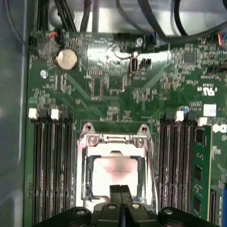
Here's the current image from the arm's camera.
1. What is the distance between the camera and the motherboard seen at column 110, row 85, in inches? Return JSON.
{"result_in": 7.4}
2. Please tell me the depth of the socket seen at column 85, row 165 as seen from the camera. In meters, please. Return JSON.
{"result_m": 0.185}
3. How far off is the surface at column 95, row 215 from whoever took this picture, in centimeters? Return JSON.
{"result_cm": 10.4}
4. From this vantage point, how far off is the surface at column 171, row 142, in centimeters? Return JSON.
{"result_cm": 18.7}
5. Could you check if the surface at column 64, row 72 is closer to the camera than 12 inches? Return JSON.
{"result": true}
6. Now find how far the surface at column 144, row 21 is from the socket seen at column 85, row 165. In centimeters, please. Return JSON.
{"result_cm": 16.5}
